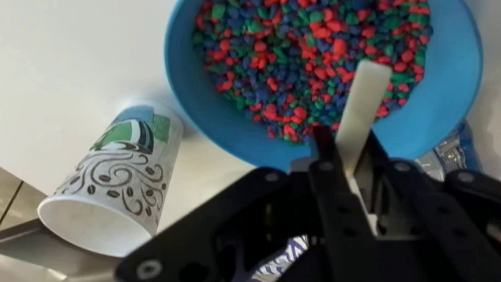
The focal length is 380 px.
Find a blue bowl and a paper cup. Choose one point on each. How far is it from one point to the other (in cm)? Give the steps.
Blue bowl: at (415, 128), depth ≈ 25.1 cm
Paper cup: at (122, 196), depth ≈ 27.0 cm
Difference in the image plane ≈ 20.6 cm
Depth difference = 27.0 - 25.1 = 1.9 cm
Distance = √(difference in the image plane² + depth difference²) = √(20.6² + 1.9²) = 20.7 cm
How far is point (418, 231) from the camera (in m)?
0.097
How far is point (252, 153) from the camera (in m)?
0.281
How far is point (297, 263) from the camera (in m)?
0.089
